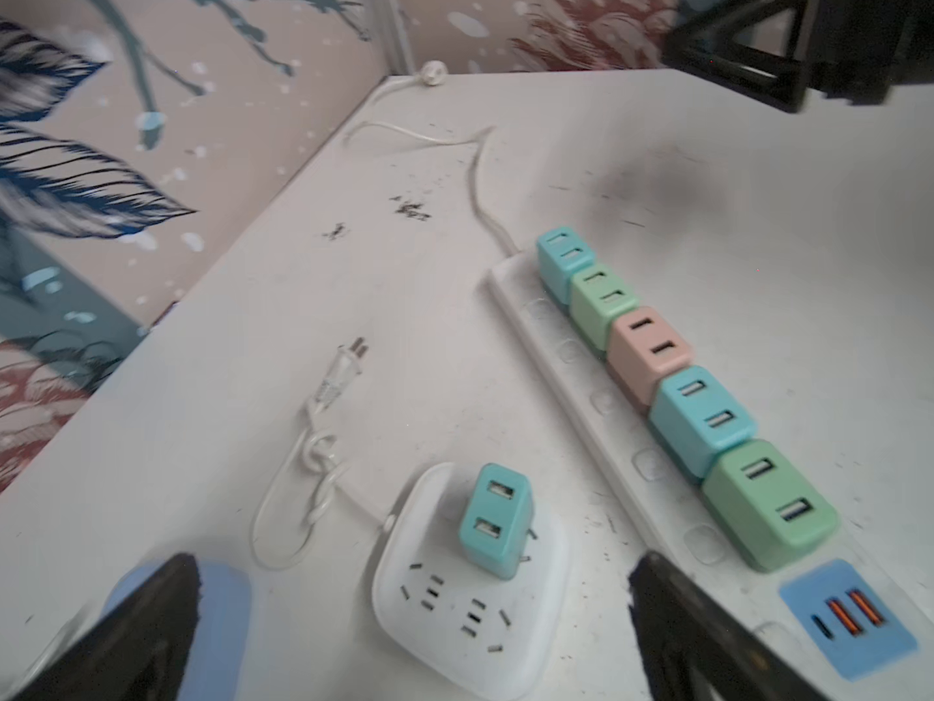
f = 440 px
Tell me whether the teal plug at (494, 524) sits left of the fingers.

no

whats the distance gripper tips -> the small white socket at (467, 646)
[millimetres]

197mm

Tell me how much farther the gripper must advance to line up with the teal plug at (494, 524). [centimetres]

8.7cm

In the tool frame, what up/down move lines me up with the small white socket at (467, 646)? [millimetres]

down 176mm

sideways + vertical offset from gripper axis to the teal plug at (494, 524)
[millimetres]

right 42mm, down 89mm

